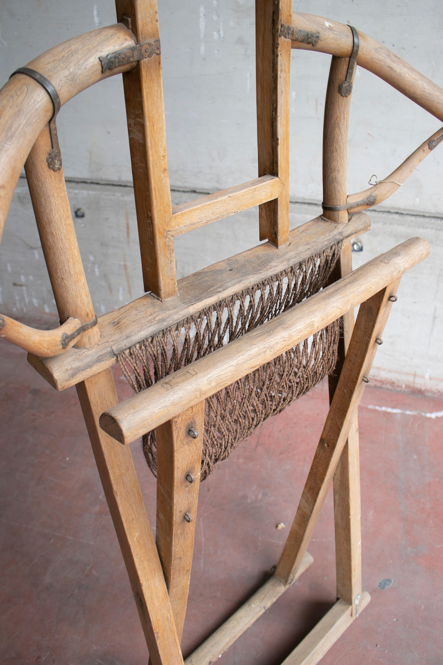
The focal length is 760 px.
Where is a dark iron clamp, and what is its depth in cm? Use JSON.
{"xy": [53, 128], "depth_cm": 81.0}
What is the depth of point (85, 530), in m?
1.659
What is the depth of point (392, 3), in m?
1.588
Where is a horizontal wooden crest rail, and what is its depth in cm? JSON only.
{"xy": [192, 297], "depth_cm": 101.0}
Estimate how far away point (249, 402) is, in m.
1.110
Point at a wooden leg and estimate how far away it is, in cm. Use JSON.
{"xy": [347, 474], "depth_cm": 134.4}
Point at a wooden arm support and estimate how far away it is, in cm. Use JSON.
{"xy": [256, 344], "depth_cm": 92.1}
